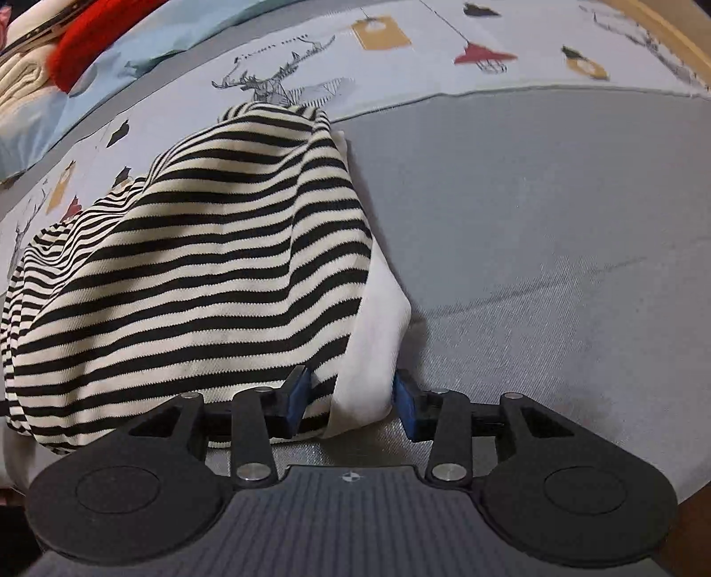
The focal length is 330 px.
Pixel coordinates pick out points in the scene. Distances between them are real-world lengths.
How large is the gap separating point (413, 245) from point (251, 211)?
10.8 centimetres

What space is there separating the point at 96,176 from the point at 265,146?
38.8 cm

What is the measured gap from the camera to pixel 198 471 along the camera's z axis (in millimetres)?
53

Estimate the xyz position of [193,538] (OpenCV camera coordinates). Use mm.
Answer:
(-24, 36, 36)

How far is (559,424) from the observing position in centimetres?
6.8

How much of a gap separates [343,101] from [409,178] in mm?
131

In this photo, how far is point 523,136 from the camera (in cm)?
23.1

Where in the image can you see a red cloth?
[89, 48]

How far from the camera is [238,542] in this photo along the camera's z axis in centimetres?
3.7

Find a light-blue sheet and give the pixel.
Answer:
(147, 35)

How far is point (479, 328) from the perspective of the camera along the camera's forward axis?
0.621 feet

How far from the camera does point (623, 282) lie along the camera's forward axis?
0.567ft

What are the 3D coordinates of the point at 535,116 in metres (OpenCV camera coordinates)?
(0.164, -0.166, 0.237)

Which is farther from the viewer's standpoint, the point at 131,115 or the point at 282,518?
the point at 131,115

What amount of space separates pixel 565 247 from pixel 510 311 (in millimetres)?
64

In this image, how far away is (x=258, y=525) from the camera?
4.2cm

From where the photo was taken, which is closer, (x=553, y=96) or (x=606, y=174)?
(x=606, y=174)

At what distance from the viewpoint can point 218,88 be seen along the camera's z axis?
1.221ft

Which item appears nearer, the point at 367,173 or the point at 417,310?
the point at 417,310
